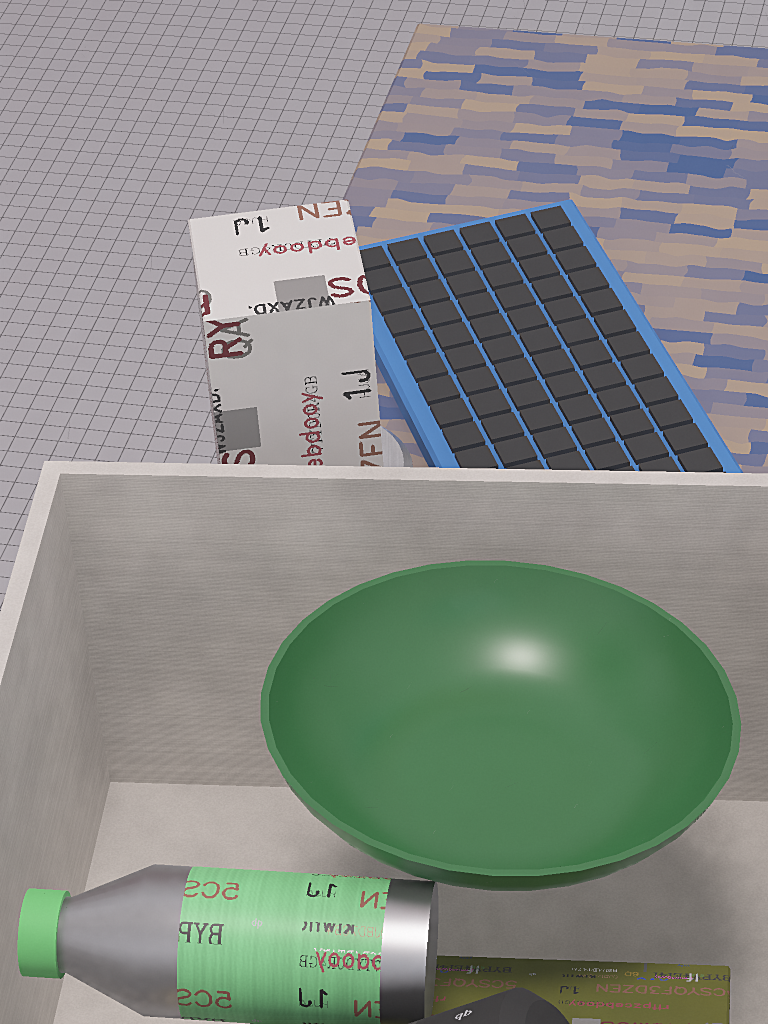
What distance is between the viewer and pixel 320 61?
326.6 cm

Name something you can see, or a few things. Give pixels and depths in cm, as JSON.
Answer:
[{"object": "bowl", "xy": [500, 723], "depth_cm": 116.6}]

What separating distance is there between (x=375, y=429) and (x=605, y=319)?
291 mm

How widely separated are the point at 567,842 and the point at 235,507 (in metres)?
0.201

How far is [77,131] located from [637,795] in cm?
215.2

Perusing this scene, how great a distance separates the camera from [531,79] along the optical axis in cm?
173.4

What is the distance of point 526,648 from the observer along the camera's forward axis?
1.186m

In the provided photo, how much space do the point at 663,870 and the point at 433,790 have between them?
171mm

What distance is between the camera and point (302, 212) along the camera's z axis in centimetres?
127.8

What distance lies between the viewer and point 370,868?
4.206 feet

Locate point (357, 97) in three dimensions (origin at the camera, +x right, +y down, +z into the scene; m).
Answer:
(-0.027, -0.419, 3.209)

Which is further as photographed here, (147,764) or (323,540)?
(147,764)

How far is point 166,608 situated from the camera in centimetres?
126.2

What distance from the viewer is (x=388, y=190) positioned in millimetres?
1660

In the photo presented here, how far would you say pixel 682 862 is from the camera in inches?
50.16

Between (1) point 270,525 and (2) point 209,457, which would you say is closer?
(1) point 270,525

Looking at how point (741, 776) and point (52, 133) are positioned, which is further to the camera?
point (52, 133)

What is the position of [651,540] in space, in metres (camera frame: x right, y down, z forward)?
(0.102, 0.011, 1.214)
